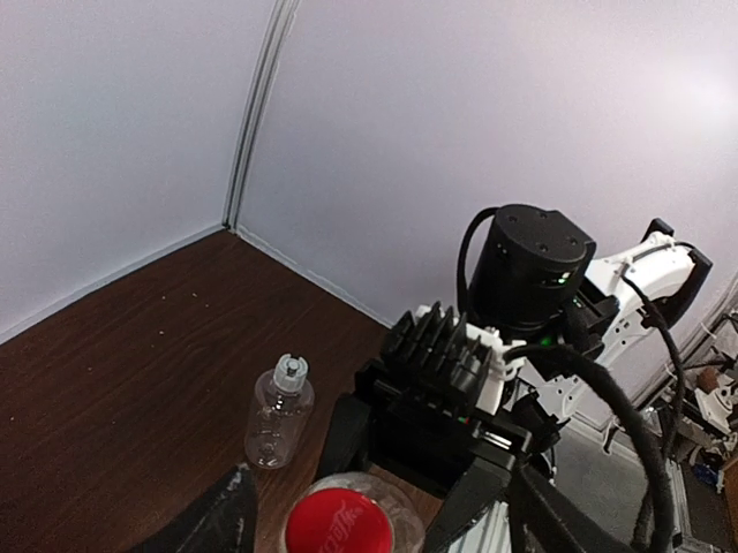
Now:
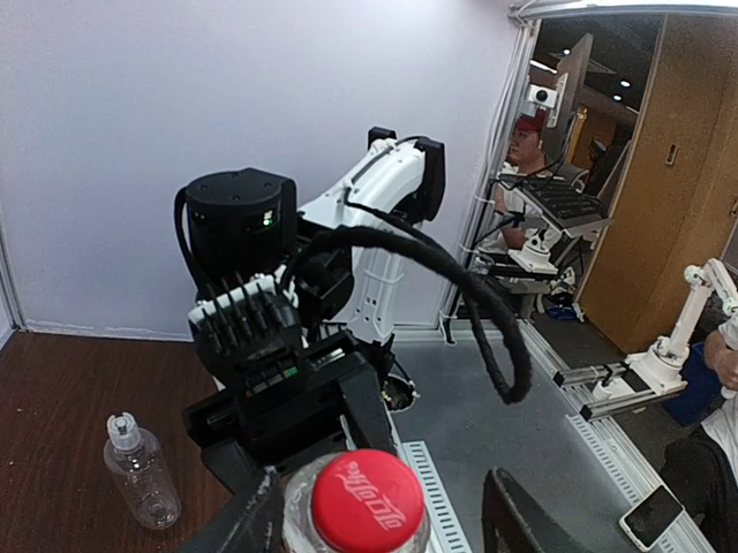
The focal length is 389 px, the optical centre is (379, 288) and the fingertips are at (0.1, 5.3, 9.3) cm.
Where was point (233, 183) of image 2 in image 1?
[541, 226]
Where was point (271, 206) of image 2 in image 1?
[571, 269]
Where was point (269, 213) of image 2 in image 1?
[566, 274]
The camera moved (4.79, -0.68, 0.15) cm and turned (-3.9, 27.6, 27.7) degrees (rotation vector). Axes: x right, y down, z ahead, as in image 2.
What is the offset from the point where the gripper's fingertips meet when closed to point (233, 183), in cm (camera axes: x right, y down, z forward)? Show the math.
Same point in image 1: (541, 226)
Lens distortion: too large to triangulate
Depth: about 21.2 cm
Right of the camera: about -8.6 cm
Down from the camera: about -6.1 cm
From the fingertips = (right, down, depth) - fingertips = (-8.6, -6.1, 21.2) - (0.1, 5.3, 9.3) = (-8.7, -11.4, 11.9) cm
Between the fingers? no
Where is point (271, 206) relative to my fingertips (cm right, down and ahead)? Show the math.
Same point in image 1: (571, 269)
Lens distortion: too large to triangulate
Depth: about 20.1 cm
Right of the camera: about -5.8 cm
Down from the camera: about -4.4 cm
From the fingertips = (right, down, depth) - fingertips = (-5.8, -4.4, 20.1) - (0.1, 5.3, 9.3) = (-5.9, -9.7, 10.8) cm
Between the fingers? no
